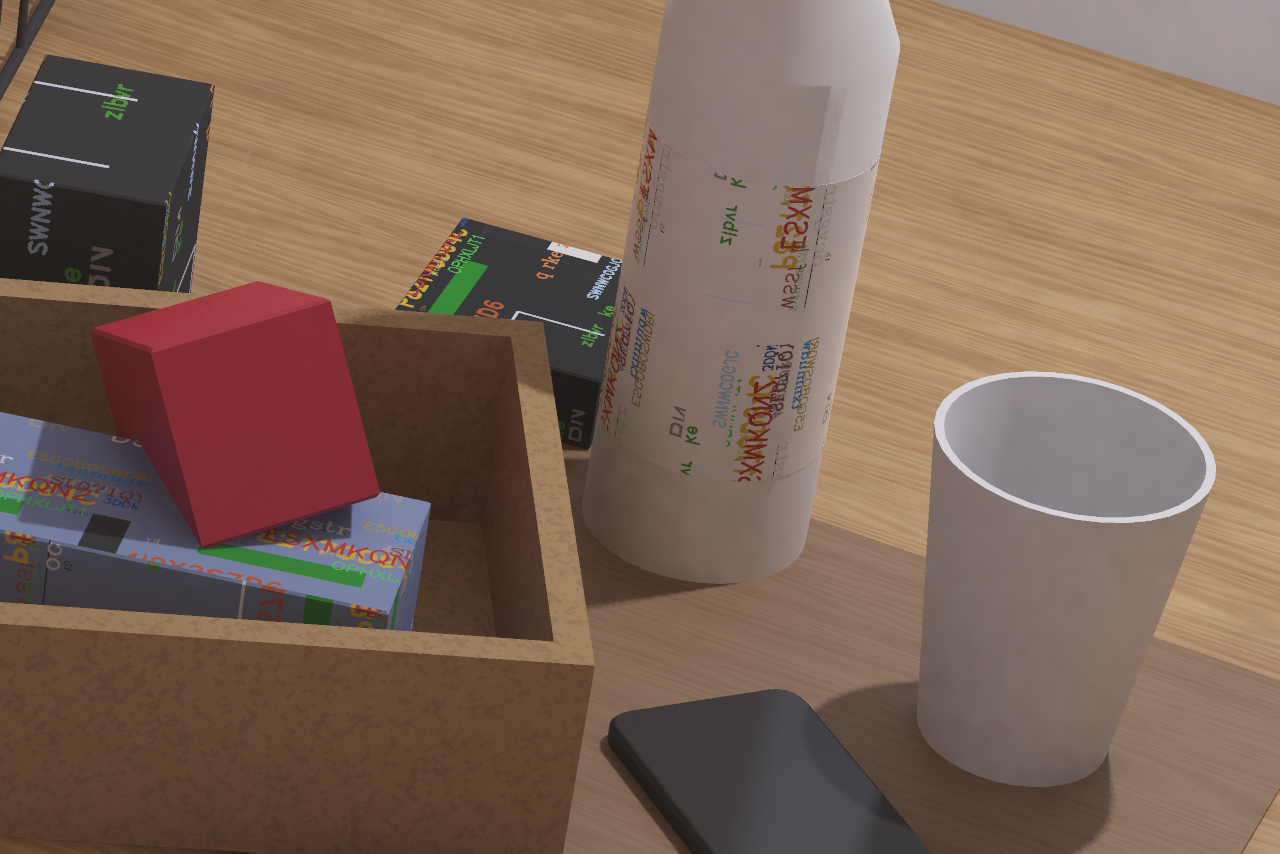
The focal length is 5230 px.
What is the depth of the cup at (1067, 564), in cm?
164.6
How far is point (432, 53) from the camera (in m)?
2.024
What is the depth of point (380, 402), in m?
1.699
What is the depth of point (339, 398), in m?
1.575
